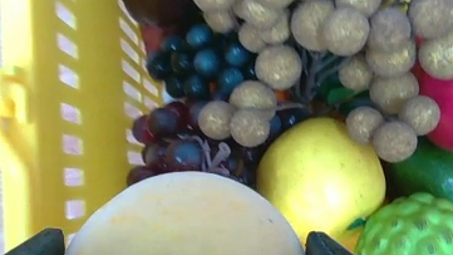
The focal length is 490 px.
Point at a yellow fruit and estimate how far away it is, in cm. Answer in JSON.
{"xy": [323, 177], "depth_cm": 28.5}
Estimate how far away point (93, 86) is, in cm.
26.8
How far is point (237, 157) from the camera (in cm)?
28.3
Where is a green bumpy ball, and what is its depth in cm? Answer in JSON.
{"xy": [419, 240], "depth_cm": 26.5}
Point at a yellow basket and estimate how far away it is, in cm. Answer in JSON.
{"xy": [72, 86], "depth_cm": 24.1}
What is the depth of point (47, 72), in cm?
21.5
